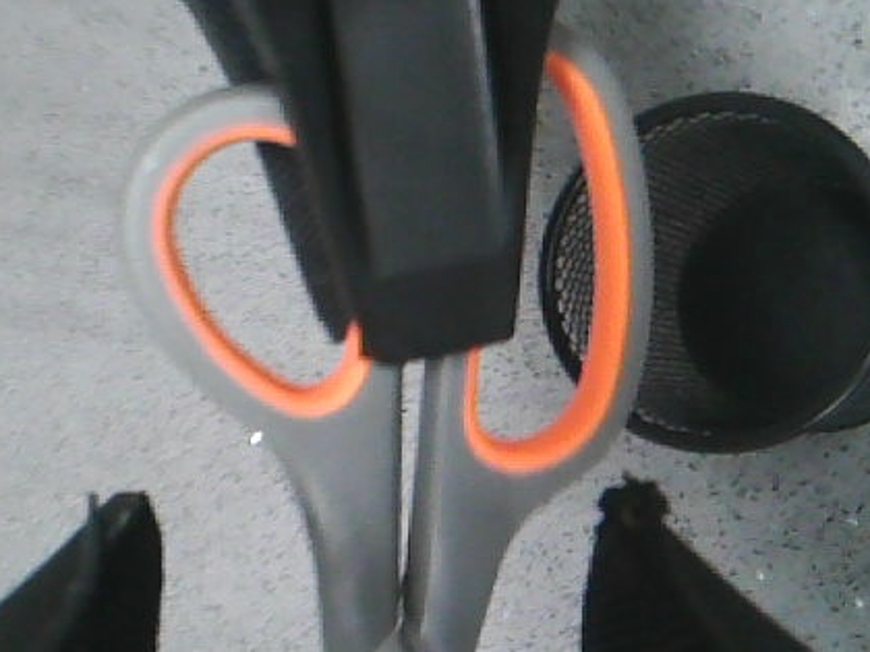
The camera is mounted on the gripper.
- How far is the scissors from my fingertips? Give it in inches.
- 0.9 inches in a straight line.
